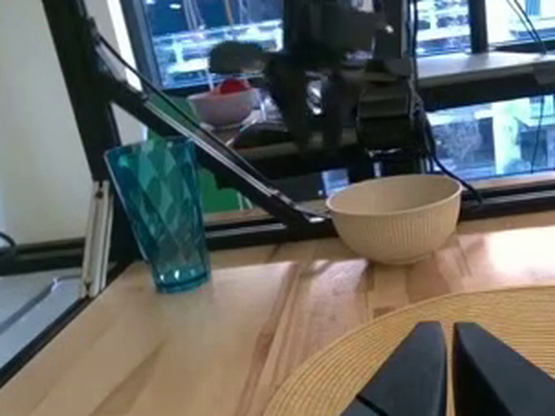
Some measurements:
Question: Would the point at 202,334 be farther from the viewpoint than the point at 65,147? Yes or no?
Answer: no

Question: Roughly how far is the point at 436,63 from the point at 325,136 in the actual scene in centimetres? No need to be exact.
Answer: 85cm

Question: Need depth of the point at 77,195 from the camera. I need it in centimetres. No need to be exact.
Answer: 364cm

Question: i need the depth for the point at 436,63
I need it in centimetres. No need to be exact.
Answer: 131cm

